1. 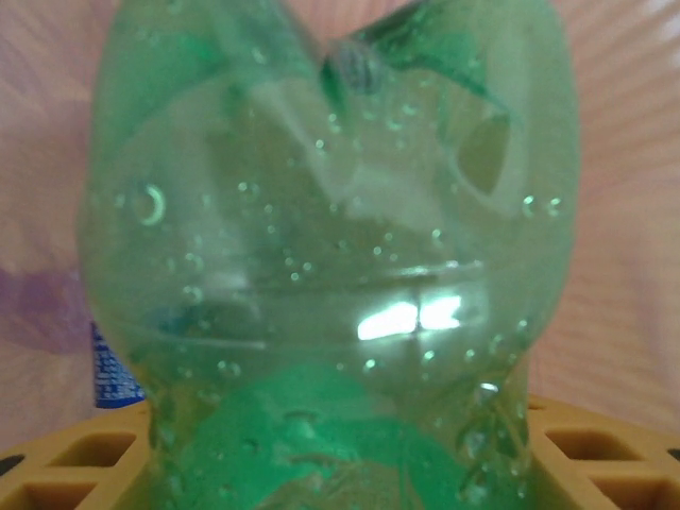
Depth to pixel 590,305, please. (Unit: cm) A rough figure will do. 29
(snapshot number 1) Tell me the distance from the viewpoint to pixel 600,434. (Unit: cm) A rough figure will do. 7
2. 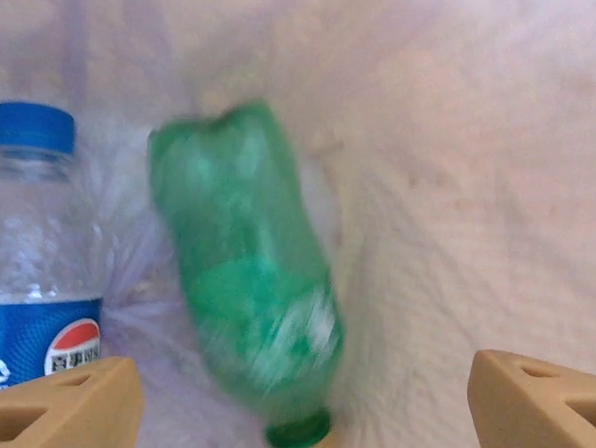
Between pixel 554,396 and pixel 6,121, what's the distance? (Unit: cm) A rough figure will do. 19
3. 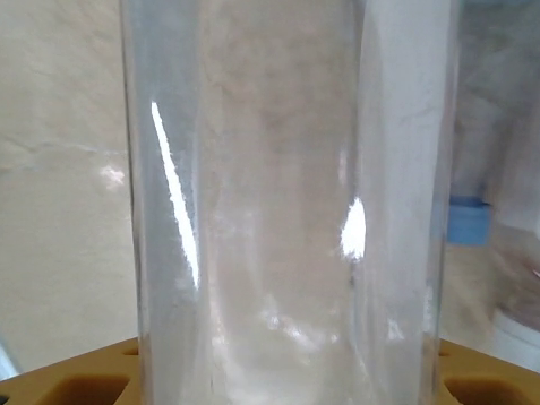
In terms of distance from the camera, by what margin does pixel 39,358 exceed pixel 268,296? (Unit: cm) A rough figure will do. 12
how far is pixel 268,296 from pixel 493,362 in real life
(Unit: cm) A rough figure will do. 5
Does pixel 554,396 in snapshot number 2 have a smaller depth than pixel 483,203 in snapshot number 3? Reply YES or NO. YES
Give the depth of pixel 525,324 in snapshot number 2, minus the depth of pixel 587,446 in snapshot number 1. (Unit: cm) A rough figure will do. 21
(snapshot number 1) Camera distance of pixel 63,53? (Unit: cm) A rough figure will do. 25
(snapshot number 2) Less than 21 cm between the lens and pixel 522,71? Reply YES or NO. NO
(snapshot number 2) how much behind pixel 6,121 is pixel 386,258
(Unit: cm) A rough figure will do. 8
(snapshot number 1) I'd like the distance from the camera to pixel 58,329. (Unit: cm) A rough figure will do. 24
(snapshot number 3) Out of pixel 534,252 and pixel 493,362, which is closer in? pixel 493,362
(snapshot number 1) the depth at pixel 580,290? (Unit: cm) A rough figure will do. 29
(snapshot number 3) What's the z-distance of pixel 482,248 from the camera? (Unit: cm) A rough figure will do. 19
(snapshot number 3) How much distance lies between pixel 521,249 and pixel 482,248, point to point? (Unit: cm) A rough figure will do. 3
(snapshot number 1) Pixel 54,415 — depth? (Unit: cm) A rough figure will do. 24
